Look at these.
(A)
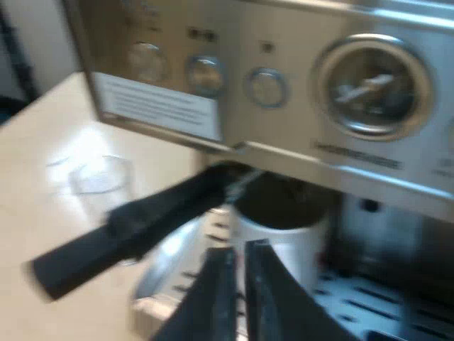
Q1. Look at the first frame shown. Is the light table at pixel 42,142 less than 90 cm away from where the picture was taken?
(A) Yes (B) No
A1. A

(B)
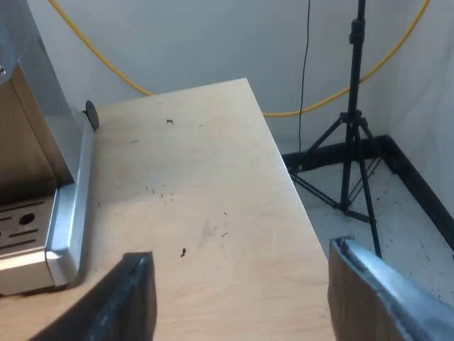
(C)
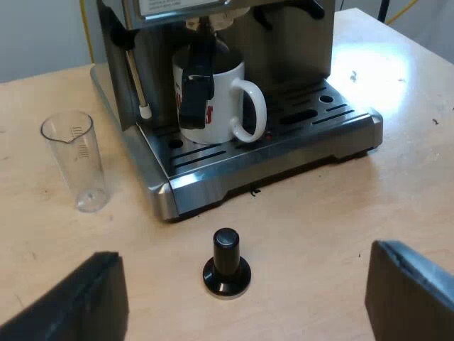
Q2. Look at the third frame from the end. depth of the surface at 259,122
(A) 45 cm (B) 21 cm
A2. B

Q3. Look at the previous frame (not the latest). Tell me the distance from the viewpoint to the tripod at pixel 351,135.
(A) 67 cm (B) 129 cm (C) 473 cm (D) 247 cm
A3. B

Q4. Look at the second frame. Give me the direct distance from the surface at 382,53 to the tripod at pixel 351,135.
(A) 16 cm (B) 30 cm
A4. B

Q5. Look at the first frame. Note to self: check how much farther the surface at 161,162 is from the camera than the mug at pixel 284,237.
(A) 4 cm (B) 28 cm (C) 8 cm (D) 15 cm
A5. B

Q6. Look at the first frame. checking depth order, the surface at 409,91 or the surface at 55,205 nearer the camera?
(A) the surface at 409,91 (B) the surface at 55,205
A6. A

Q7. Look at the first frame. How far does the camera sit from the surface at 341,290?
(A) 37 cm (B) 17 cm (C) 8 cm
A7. A

